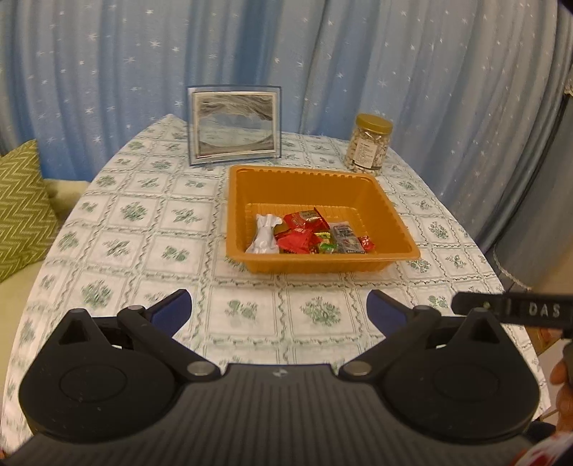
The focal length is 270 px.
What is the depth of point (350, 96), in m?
0.799
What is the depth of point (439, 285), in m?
0.383
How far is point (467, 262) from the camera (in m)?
0.435
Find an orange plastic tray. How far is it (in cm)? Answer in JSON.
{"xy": [353, 198], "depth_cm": 49.7}
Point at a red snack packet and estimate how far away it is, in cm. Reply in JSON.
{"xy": [305, 219], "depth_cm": 41.6}
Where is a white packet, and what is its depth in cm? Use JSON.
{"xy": [263, 243], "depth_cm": 36.7}
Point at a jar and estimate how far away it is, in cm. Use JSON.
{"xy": [367, 151], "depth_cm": 59.5}
